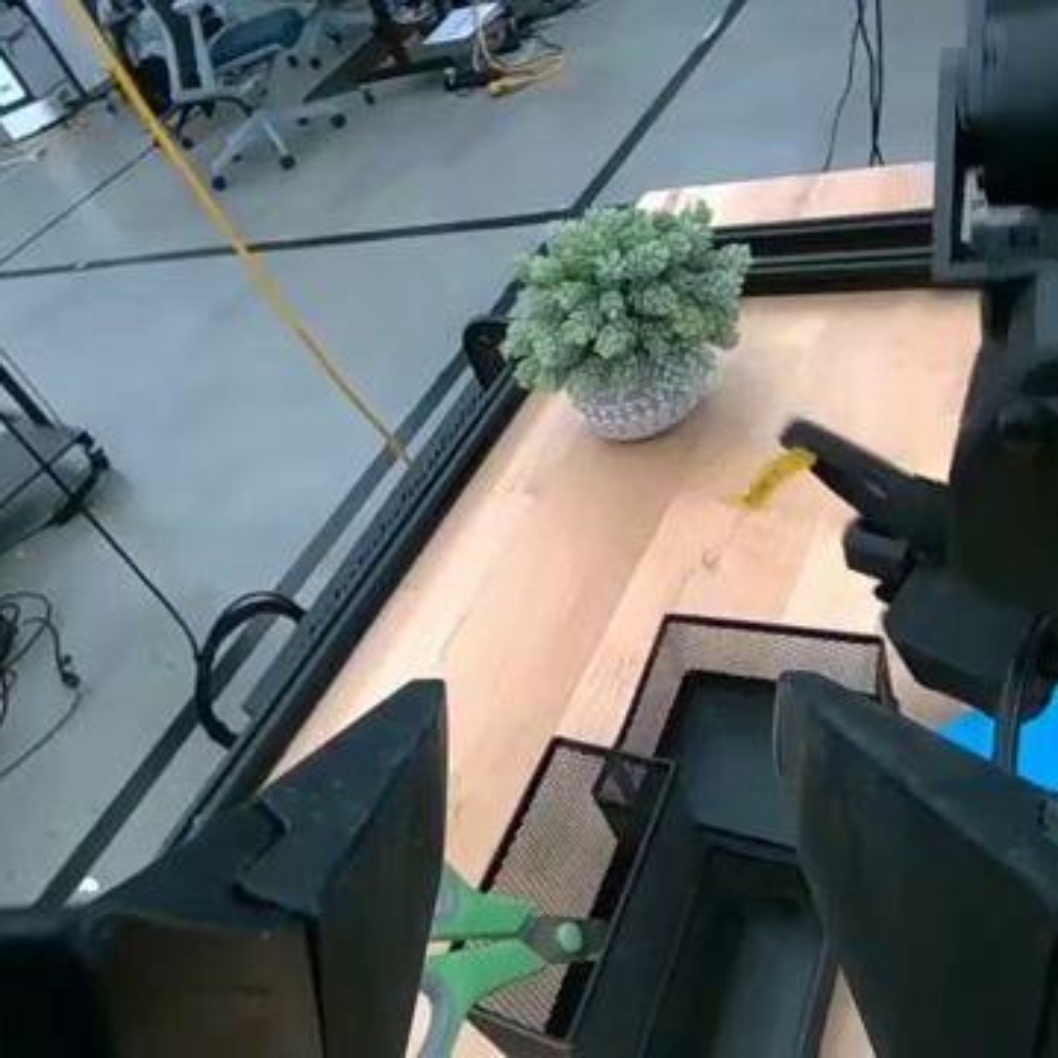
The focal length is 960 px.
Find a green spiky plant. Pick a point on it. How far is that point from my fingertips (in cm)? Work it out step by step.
Where the fingertips would meet: at (610, 705), depth ≈ 11.0 cm
Green spiky plant: at (627, 304), depth ≈ 56.9 cm
Ahead = object depth − fingertip depth = 56.9 − 11.0 = 45.9 cm
Right of the fingertips ≈ 5.3 cm
Down from the fingertips ≈ -15.9 cm
Distance = √(ahead² + right² + down²) = √(45.9² + 5.3² + (-15.9)²) = 48.9 cm
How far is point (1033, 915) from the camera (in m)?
0.061
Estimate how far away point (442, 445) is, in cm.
71.3
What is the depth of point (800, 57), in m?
3.229
